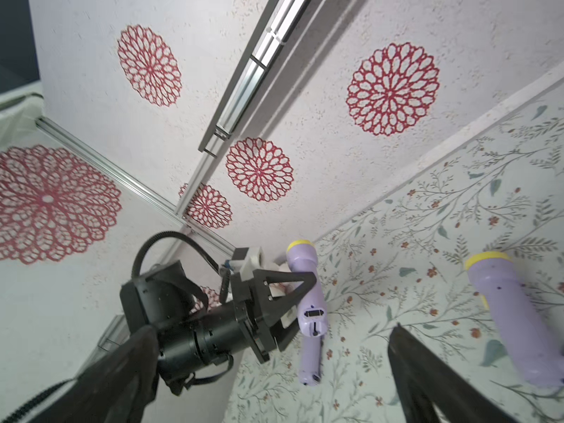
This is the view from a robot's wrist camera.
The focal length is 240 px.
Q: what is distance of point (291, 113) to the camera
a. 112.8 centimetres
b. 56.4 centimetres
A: b
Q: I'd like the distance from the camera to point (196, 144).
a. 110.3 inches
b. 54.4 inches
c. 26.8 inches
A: c
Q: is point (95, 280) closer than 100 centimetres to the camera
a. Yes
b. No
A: a
